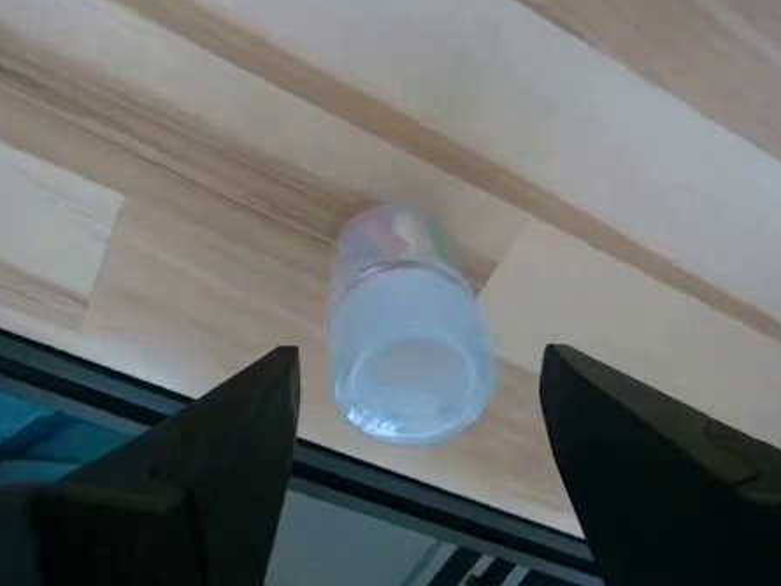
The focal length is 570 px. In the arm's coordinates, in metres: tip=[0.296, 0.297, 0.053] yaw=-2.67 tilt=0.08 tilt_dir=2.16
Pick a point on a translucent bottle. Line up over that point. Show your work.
Translucent bottle: at (409, 350)
Going straight down, the gripper lands at: (421, 355)
Offset right in the image ≈ -0.002 m
Offset up in the image ≈ 0.001 m
Image right, in the arm's axes = (cos(yaw), sin(yaw)) = (cos(-2.67), sin(-2.67)) = (-0.891, -0.454)
Image up, in the arm's axes = (-sin(yaw), cos(yaw)) = (0.454, -0.891)
Move = offset right · image right + offset up · image up = -0.002 · (-0.891, -0.454) + 0.001 · (0.454, -0.891) = (0.002, 0.000) m
Target = tip + move = (0.296, 0.297) + (0.002, 0.000) = (0.298, 0.297) m
Distance to move = √(0.002² + 0.000²) = 0.002 m
Lined up already (within 0.02 m)? 0.002 < 0.02, so yes
